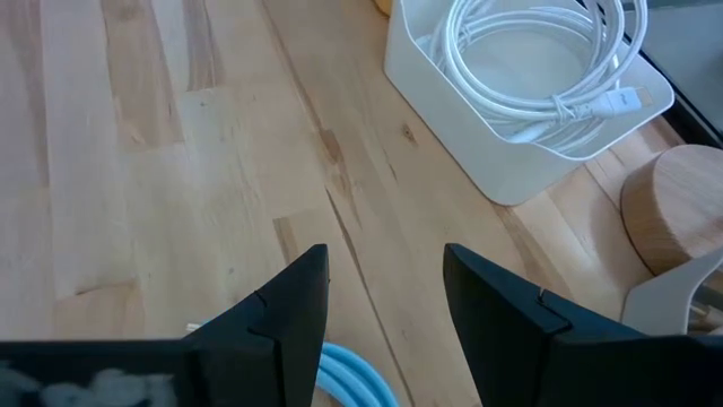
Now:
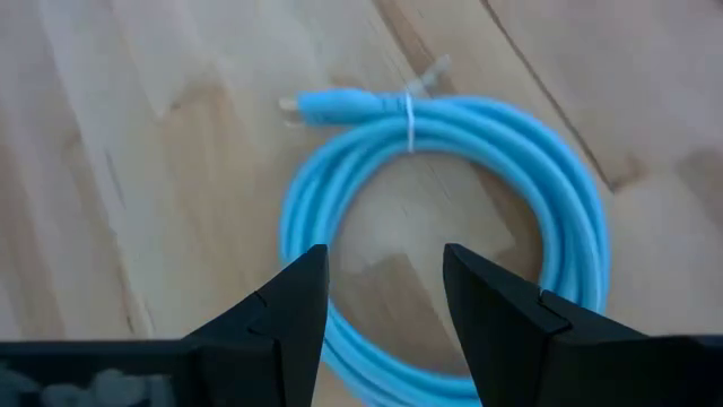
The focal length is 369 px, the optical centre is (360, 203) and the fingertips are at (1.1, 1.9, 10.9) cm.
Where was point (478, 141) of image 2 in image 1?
[342, 391]
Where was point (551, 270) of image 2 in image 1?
out of view
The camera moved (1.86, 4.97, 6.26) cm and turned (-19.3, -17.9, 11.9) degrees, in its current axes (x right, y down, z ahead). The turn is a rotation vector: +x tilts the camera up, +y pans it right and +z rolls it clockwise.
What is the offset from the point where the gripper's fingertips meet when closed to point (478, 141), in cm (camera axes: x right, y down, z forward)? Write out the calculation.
Match in image 1: (342, 391)
Lens distortion: small
Without the rotation = (342, 391) rotated by (19.3, 17.9, -11.9) degrees = (481, 246)
Shift in y = 246 - 141 = 105 px
Pixels from centre = 246 - 203 = 43 px
Depth = (focal length * move down - pixels from centre * move ahead) / shift = (369 * 4.97 - 43 * 6.26) / 105 = (1833.93 - 269.18) / 105 = 1564.75 / 105 = 14.9 cm
Right of the camera = (x - centre x) * depth / focal length = (478 - 360) * 14.9 / 369 = 4.8 cm
Down from the camera = (y - centre y) * depth / focal length = (141 - 203) * 14.9 / 369 = -2.5 cm
Offset = (right, down, depth) - fingertips = (4.8, -2.5, 14.9) - (1.1, 1.9, 10.9) = (3.7, -4.4, 4.0) cm
Would closing now pinch that exact spot? no
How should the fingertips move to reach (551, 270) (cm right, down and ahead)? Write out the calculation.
Match in image 1: out of view, so can't triangulate
Depth ~ 14.0 cm
Right of the camera = (x - centre x) * depth / focal length = (551 - 360) * 14.0 / 369 = 7.2 cm
Down from the camera = (y - centre y) * depth / focal length = (270 - 203) * 14.0 / 369 = 2.5 cm
Offset = (right, down, depth) - fingertips = (7.2, 2.5, 14.0) - (1.1, 1.9, 10.9) = (6.1, 0.6, 3.1) cm
Would closing now pinch that exact spot? no
